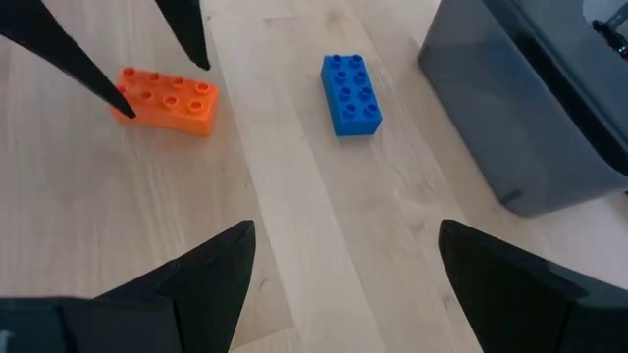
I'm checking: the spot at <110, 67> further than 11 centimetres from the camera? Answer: Yep.
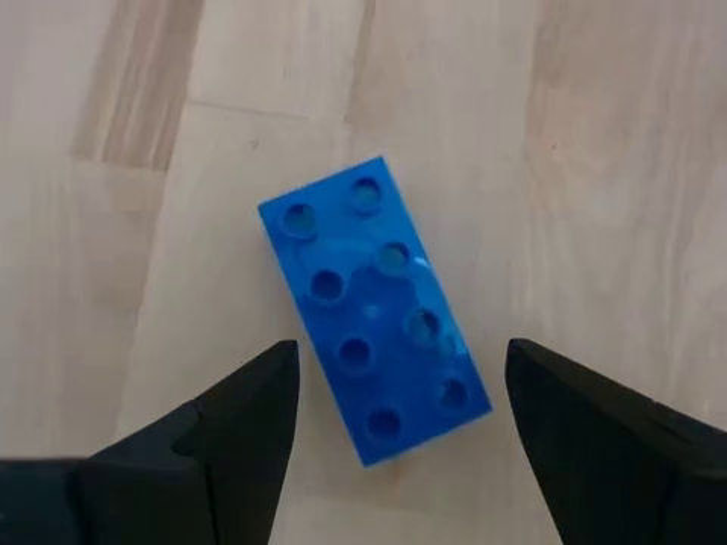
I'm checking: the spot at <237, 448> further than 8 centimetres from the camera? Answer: Nope.
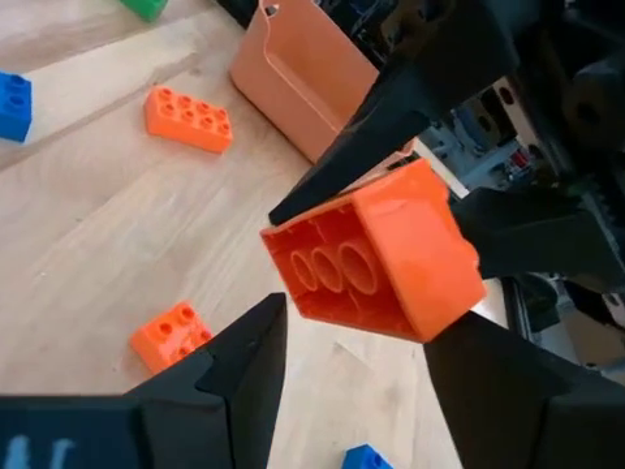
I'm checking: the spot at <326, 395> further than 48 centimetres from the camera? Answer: Nope.
